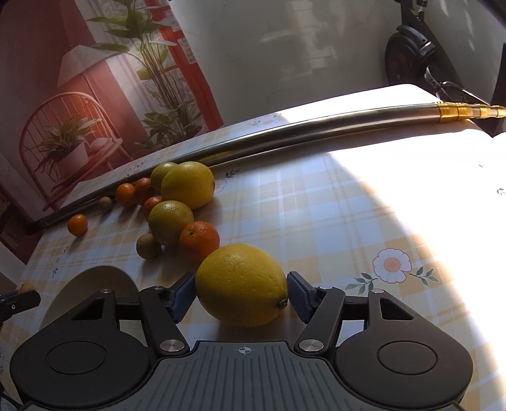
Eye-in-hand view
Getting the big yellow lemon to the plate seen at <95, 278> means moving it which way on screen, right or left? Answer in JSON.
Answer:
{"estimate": "left"}
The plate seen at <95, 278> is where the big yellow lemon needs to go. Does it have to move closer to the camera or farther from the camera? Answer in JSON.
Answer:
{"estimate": "farther"}
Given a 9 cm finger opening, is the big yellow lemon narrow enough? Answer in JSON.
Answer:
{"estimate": true}
